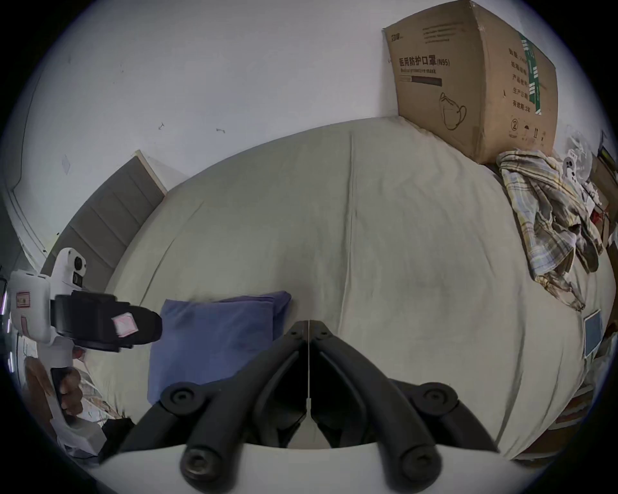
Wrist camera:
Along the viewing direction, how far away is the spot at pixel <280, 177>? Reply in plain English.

Looks like 491 millimeters.

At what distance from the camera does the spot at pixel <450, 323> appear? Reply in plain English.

Roughly 164 millimeters from the viewpoint.

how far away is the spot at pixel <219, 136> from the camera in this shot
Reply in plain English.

About 823 millimeters.

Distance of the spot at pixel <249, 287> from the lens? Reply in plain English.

That's 275 millimeters.

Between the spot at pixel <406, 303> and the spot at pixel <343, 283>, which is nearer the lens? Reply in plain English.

The spot at pixel <406, 303> sits closer.

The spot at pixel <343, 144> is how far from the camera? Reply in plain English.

Maybe 557 millimeters.

